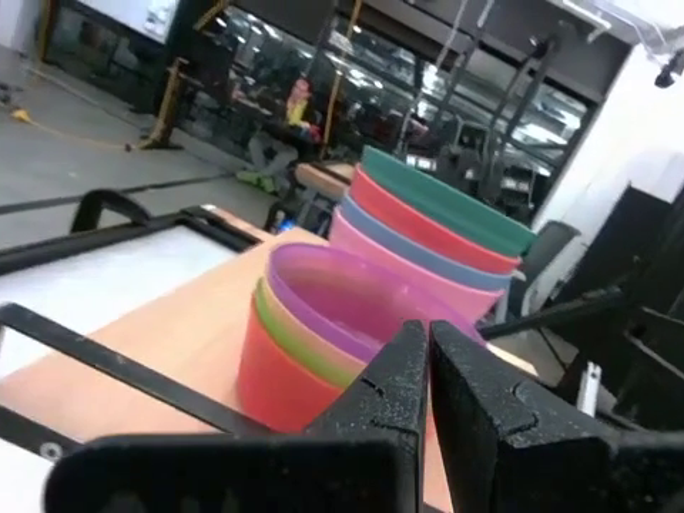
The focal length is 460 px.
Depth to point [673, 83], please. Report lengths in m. 4.22
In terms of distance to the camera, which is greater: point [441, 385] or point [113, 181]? point [113, 181]
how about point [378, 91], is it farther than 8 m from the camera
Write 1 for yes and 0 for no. 0
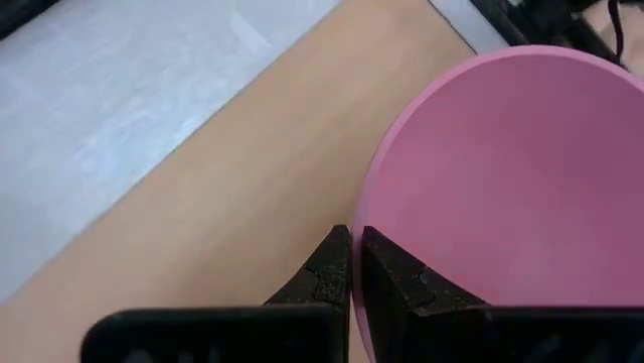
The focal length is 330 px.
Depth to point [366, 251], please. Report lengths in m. 0.09
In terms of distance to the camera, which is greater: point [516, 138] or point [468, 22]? point [468, 22]
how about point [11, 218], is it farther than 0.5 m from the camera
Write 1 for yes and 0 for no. 0
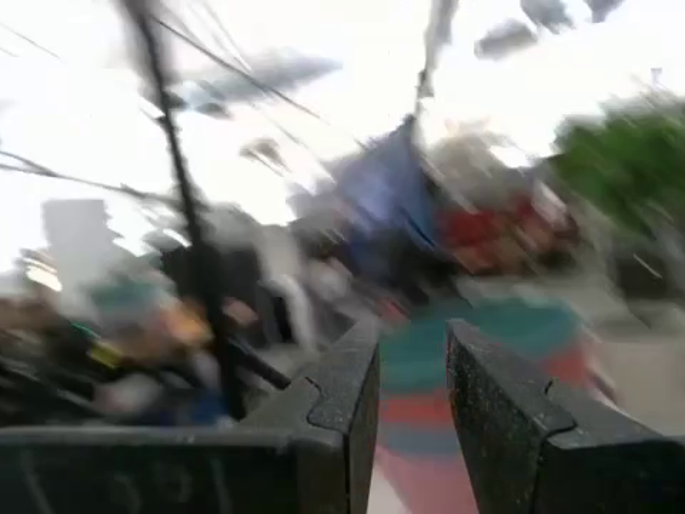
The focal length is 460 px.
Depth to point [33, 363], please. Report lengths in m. 2.81
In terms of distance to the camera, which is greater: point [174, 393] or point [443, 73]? point [443, 73]
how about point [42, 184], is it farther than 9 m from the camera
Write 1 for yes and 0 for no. 0
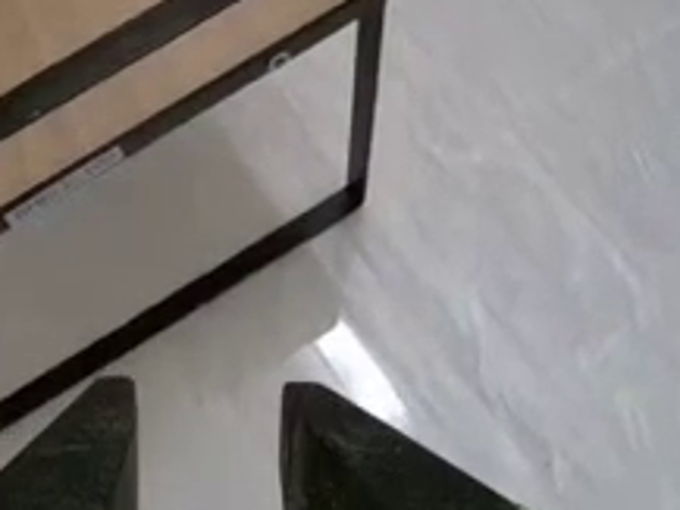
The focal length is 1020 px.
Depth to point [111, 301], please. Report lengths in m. 0.41
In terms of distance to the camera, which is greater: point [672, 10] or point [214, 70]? point [672, 10]
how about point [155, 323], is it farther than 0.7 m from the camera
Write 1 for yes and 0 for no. 0
